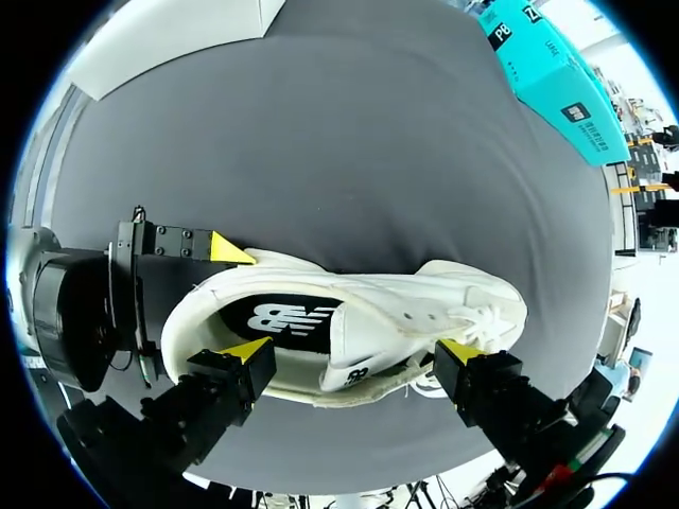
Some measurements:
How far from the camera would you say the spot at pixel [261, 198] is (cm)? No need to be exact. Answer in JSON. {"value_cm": 17}
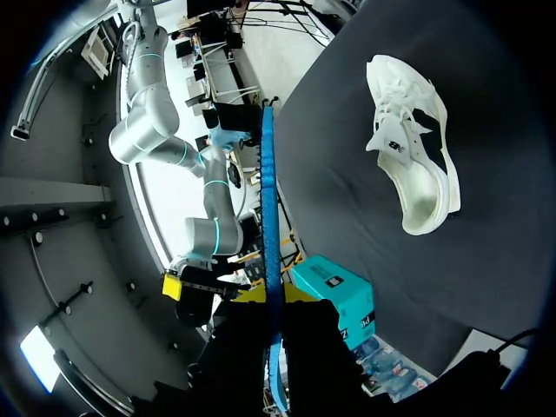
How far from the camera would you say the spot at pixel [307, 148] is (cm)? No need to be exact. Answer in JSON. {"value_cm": 61}
